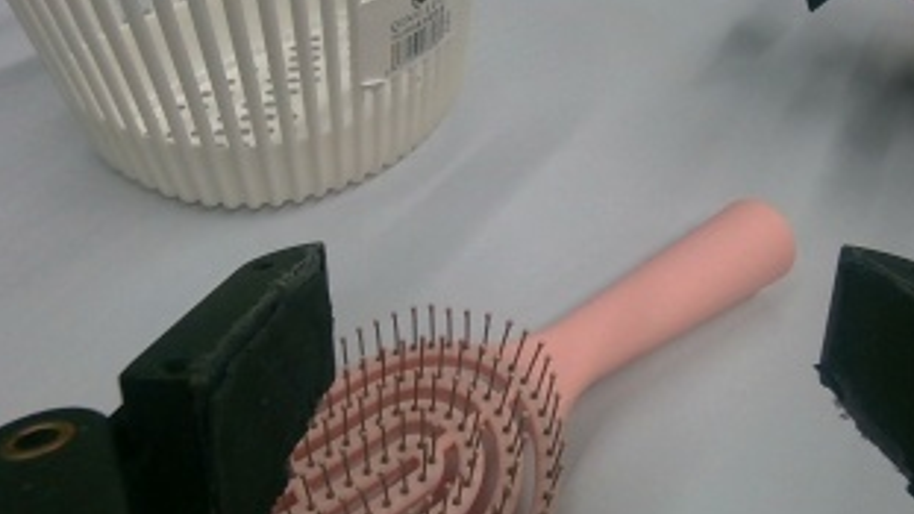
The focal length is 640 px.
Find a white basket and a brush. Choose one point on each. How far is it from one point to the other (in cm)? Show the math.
White basket: pixel (245, 13), depth ~ 17.6 cm
Brush: pixel (421, 494), depth ~ 15.3 cm
Difference across the image ~ 13.5 cm
Depth difference = 17.6 - 15.3 = 2.3 cm
Distance = sqrt(difference across the image**2 + depth difference**2) = sqrt(13.5**2 + 2.3**2) = 13.7 cm
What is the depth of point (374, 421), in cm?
16.5
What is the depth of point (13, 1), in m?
0.173
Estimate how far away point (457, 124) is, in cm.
27.1
